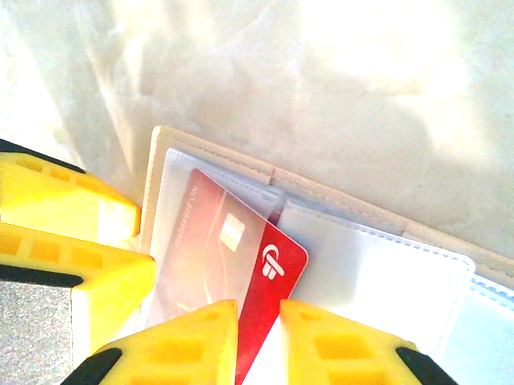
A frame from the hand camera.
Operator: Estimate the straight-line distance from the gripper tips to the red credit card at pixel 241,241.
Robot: around 27 millimeters
